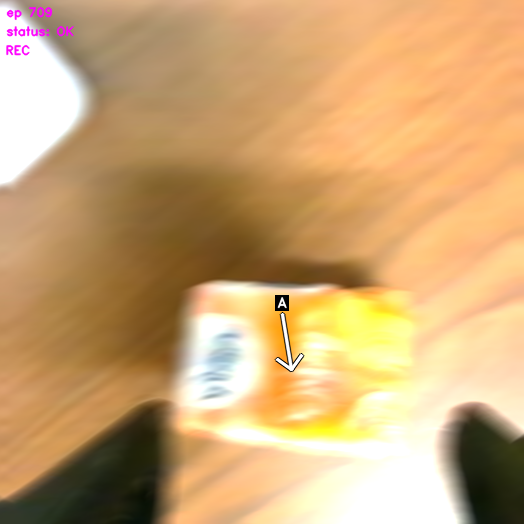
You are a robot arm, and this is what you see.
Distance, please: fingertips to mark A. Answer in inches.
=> Roughly 2.2 inches
